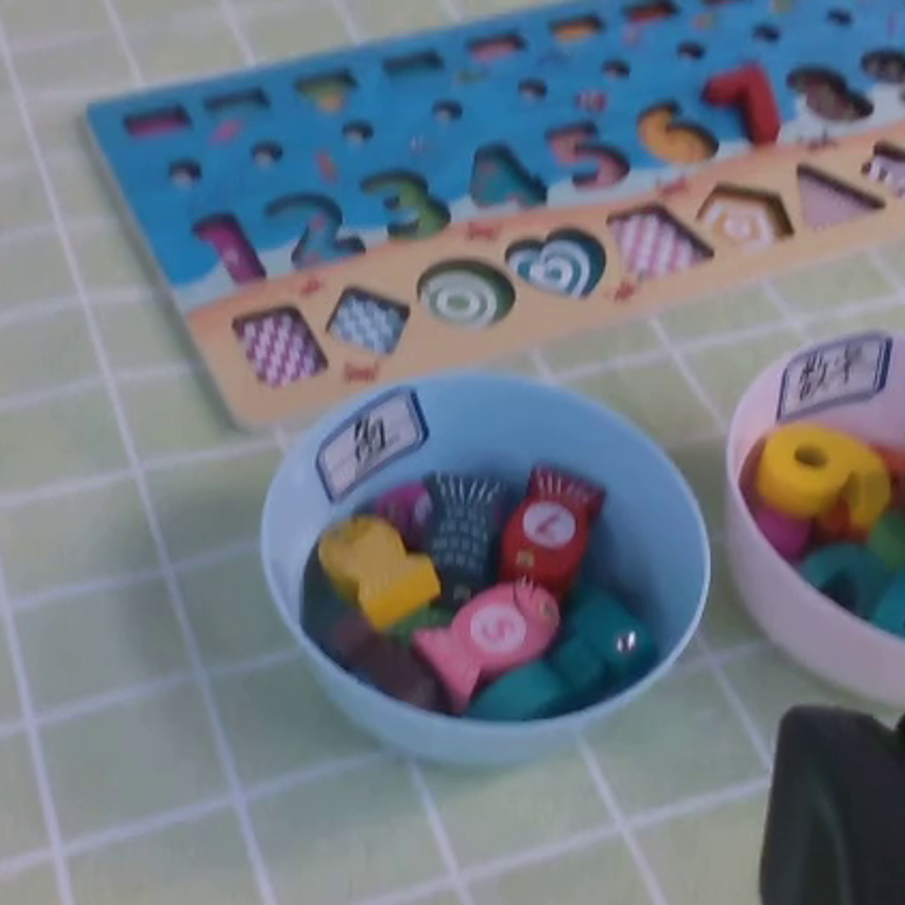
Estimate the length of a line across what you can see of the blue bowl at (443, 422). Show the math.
True size ≈ 11.0 cm
Edges: (389, 388), (583, 721)
Size in the image = √((583 − 389)² + (721 − 388)²) = 385 px
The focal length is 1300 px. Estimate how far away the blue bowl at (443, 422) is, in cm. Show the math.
Distance = focal length × true size ÷ size in the image = 1300 × 11.0 ÷ 385 = 37.1 cm
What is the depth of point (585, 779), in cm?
35.5
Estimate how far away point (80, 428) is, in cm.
42.3
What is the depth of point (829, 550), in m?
0.392
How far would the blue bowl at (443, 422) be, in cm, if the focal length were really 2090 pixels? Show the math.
Distance = focal length × true size ÷ size in the image = 2090 × 11.0 ÷ 385 = 59.7 cm
